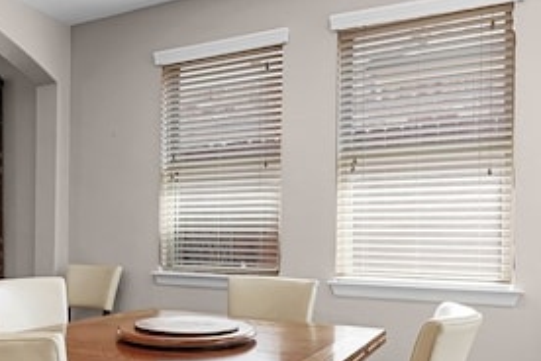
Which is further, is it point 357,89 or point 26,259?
point 26,259

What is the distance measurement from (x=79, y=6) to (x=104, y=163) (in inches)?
42.4

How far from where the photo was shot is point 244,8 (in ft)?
11.3

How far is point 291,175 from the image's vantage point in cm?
317

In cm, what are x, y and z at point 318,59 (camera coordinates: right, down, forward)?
(25, -66, 318)

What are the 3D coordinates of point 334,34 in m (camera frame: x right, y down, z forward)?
(0.33, -0.80, 3.17)

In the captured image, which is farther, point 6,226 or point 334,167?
point 6,226

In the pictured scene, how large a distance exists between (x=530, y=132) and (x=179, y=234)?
2096mm

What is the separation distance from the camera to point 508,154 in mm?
2774

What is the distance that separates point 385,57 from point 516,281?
1.35m

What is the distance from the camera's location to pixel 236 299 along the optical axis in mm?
2580

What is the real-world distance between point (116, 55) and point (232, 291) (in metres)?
2.09

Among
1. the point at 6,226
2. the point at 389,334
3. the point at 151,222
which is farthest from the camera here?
the point at 6,226

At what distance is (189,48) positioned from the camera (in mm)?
3532

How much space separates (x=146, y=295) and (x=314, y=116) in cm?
164

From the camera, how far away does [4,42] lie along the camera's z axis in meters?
3.49

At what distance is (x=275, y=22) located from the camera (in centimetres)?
334

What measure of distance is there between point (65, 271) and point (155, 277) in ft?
2.60

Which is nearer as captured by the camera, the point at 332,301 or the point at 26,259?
the point at 332,301

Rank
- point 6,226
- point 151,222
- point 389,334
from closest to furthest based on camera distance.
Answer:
1. point 389,334
2. point 151,222
3. point 6,226

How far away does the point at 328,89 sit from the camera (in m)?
3.14

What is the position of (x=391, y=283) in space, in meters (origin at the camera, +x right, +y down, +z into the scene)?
(0.63, 0.57, 2.84)

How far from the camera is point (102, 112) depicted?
12.5ft
